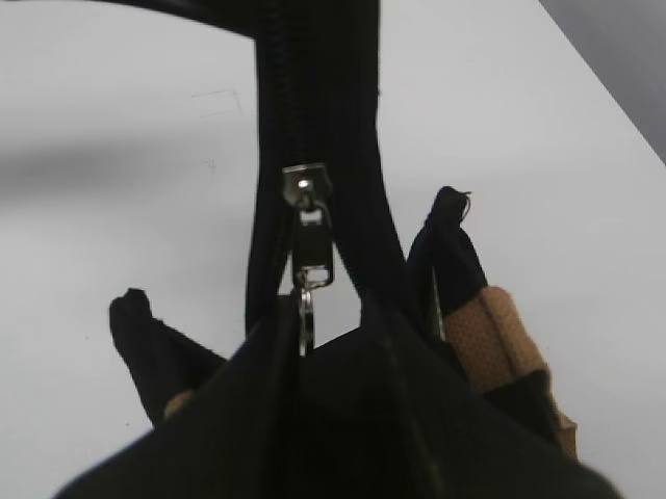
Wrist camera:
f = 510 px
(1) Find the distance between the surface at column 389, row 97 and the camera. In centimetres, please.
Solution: 45.4 cm, roughly.
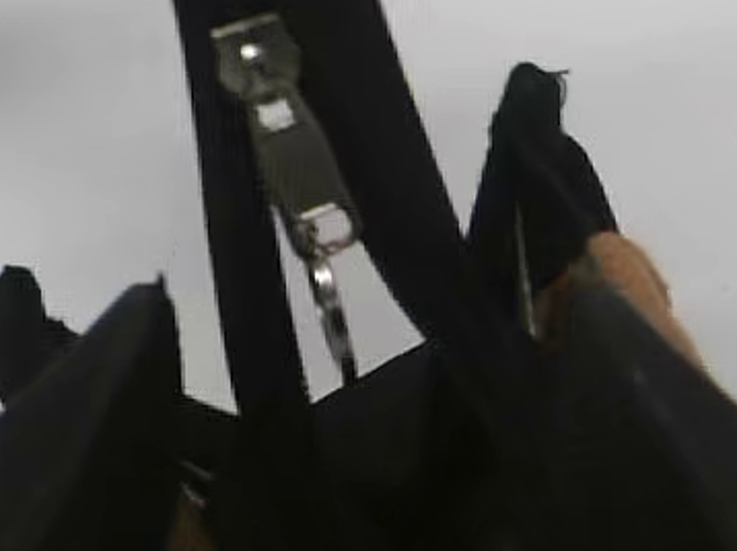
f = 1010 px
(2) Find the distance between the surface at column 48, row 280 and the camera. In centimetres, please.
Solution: 38.8 cm, roughly.
